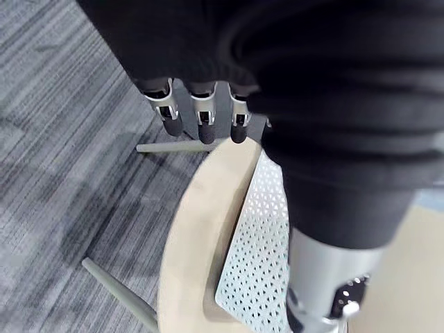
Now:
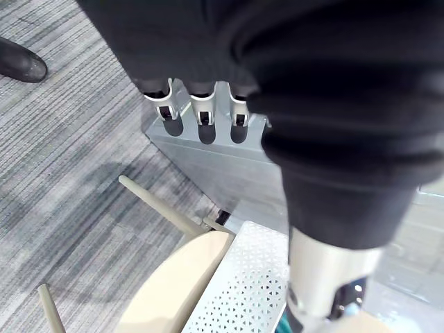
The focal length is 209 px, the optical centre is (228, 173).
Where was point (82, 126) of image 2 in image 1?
[93, 97]
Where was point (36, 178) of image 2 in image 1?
[61, 150]
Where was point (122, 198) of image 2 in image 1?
[143, 169]
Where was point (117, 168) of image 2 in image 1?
[133, 138]
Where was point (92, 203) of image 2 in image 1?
[117, 174]
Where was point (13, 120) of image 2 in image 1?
[31, 94]
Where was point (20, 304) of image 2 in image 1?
[67, 280]
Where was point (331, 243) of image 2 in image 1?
on the gripper
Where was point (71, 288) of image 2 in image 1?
[114, 262]
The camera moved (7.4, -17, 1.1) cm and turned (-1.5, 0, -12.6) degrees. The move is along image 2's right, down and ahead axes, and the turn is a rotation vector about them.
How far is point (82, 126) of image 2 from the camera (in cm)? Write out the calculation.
Same point in image 1: (93, 97)
Lens distortion: small
Corrected for the turn = (93, 97) rotated by (1.5, 0, 12.6) degrees = (112, 63)
Disparity in y = 63 - 126 = -63 px
Pixels from centre = 63 - 173 = -110 px
Depth = (focal length · move down - pixels from centre · move ahead) / disparity = (209 · (-17) - (-110) · 1.1) / (-63) = (-3553 - (-121)) / (-63) = -3432 / (-63) = 54.5 cm
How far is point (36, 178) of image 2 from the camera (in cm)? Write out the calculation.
Same point in image 1: (61, 150)
Lens distortion: small
Corrected for the turn = (61, 150) rotated by (1.5, 0, 12.6) degrees = (70, 108)
Disparity in y = 108 - 178 = -70 px
Pixels from centre = 108 - 173 = -65 px
Depth = (focal length · move down - pixels from centre · move ahead) / disparity = (209 · (-17) - (-65) · 1.1) / (-70) = (-3553 - (-71.5)) / (-70) = -3481.5 / (-70) = 49.7 cm
